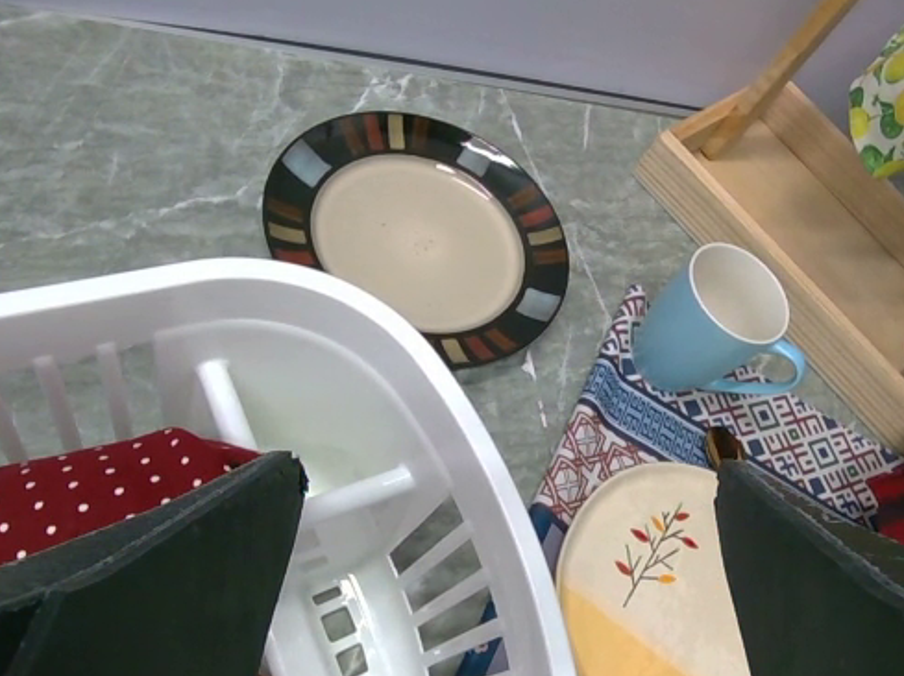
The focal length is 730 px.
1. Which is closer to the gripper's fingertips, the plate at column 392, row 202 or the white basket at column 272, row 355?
white basket
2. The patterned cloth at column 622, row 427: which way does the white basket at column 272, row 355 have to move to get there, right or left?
right
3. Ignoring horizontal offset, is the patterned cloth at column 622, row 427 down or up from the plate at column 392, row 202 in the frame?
down
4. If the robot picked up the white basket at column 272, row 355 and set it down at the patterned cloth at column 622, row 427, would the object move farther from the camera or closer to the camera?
farther
